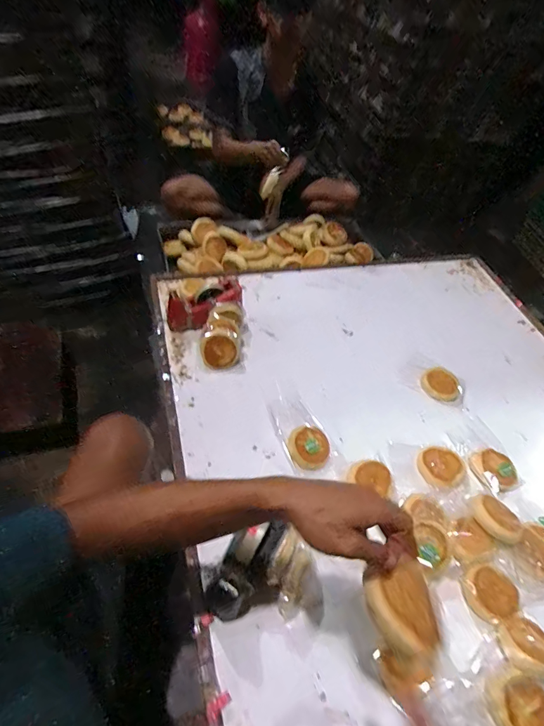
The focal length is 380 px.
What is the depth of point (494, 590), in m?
0.682
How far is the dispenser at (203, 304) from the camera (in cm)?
104.6
